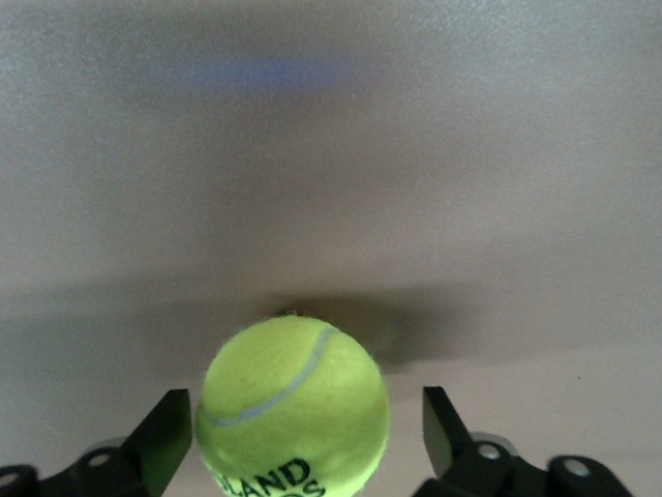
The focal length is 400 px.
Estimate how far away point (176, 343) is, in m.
0.171
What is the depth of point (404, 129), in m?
0.125
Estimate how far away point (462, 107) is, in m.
0.121
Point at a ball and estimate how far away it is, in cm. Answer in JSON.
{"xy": [293, 414], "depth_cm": 11.6}
